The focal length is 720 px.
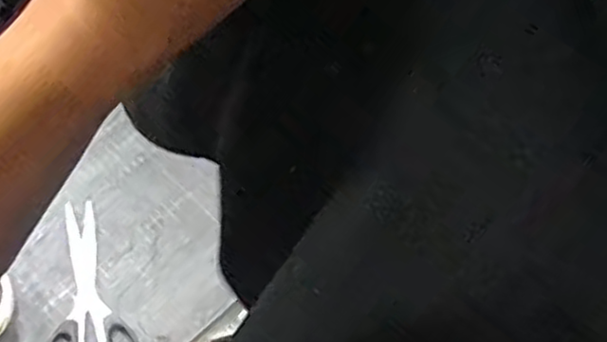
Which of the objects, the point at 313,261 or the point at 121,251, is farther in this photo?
the point at 121,251

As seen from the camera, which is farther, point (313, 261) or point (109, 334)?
point (109, 334)

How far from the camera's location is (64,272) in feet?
2.40

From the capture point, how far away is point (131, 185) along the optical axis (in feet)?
2.62

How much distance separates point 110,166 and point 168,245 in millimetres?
123

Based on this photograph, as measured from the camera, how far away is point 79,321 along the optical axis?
2.292 ft

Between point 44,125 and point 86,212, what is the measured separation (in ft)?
1.84

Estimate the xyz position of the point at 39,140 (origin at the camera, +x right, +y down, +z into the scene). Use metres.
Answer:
(-0.090, -0.010, 0.238)

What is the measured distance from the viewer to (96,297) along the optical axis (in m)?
0.72

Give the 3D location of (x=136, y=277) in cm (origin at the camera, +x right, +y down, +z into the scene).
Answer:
(-17.6, 11.2, 74.3)

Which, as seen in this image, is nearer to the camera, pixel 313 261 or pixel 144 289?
pixel 313 261

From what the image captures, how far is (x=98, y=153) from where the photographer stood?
0.83 meters

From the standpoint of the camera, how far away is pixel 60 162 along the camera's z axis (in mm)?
259

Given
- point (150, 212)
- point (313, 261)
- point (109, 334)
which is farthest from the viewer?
point (150, 212)

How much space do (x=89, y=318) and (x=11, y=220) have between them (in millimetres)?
458

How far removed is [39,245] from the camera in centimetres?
74.8

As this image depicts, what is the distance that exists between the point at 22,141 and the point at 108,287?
1.703ft

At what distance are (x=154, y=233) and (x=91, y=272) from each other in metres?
0.08

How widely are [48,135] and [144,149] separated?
0.59 m

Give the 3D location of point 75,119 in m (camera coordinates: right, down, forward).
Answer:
(-0.075, -0.017, 0.232)

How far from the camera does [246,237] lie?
309 millimetres

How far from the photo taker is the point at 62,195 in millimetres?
769

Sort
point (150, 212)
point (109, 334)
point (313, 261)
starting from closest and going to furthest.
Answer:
point (313, 261), point (109, 334), point (150, 212)
